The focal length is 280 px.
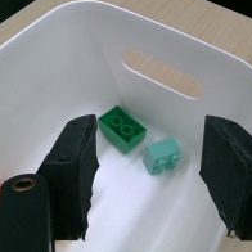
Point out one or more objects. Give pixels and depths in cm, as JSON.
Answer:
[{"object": "teal brick", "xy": [161, 157], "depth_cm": 27.9}, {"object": "green brick", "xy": [122, 129], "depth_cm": 30.7}]

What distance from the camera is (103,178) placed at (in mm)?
299

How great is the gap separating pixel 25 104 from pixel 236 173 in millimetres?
219

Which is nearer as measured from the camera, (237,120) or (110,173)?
(237,120)

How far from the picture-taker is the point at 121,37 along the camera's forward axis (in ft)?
0.812

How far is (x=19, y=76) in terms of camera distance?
0.748ft

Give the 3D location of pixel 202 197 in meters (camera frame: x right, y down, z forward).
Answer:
(0.080, 0.074, 0.291)

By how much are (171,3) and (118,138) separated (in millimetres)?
303

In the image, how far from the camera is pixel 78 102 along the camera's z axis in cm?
31.5

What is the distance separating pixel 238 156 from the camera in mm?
66

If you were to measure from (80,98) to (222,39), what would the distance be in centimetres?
25.8

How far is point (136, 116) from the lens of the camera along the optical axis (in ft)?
1.070

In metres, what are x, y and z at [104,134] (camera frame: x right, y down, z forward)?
(-0.024, 0.010, 0.320)

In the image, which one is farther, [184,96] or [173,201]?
[173,201]

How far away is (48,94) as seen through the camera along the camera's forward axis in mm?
270

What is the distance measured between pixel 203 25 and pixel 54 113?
0.298m

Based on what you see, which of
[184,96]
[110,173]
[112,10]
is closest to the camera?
[112,10]

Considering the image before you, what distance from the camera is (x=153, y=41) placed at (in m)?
0.231
